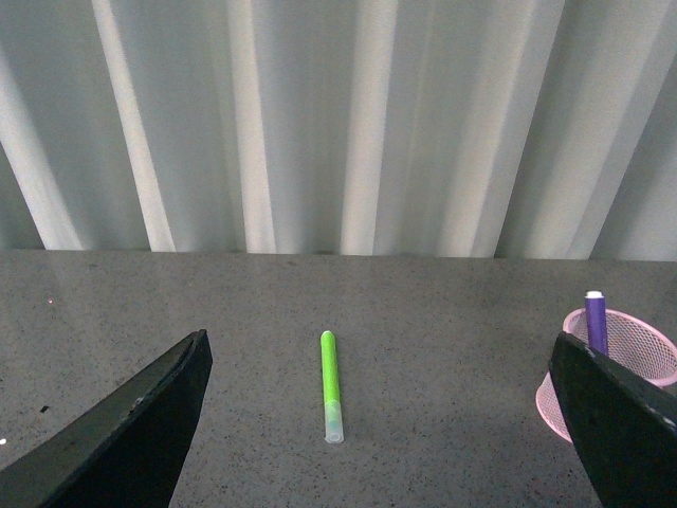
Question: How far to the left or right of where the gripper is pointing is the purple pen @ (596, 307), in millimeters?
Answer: I'd say 227 mm to the right.

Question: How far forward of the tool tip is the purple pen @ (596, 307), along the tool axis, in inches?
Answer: Roughly 9.1 in.

